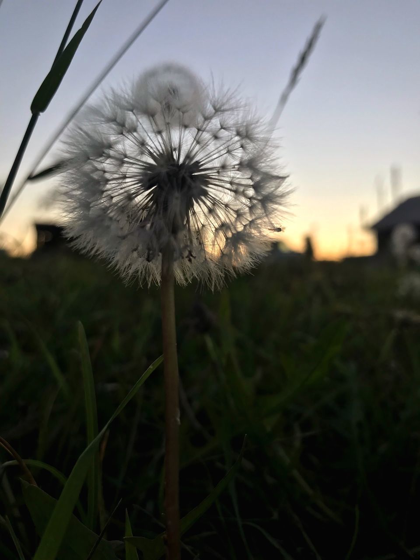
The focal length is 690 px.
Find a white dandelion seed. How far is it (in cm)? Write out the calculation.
Pixel: (173, 180)
Endpoints: (65, 151), (284, 210)
Size in the image = √((284 − 65)² + (210 − 151)²) = 227 px
Physical size ≈ 5.2 cm
Distance from the camera = focal length × physical size ÷ size in the image = 690 × 5.2 ÷ 227 = 15.8 cm
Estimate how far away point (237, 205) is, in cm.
16.5
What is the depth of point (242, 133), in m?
0.162
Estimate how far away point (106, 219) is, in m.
0.156
